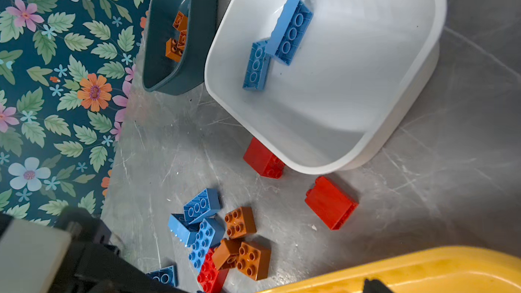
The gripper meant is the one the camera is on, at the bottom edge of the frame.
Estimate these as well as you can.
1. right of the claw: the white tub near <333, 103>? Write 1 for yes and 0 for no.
1
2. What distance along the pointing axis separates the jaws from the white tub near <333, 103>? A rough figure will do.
Roughly 8 inches.
